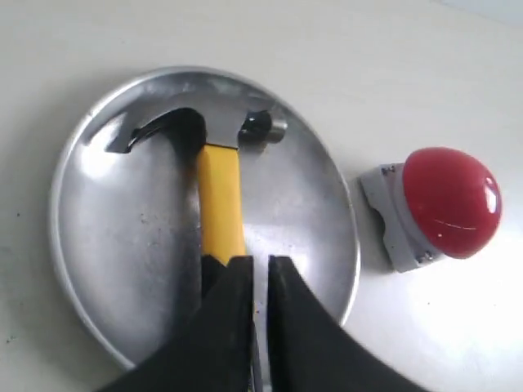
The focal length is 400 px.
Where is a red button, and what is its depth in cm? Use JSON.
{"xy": [453, 196], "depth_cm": 28.6}
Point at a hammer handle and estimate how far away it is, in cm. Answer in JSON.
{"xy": [218, 162], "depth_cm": 24.0}
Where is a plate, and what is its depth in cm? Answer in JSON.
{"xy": [124, 218], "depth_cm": 22.6}
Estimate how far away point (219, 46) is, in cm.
31.4
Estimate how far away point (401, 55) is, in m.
0.456
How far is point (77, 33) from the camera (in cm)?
25.1
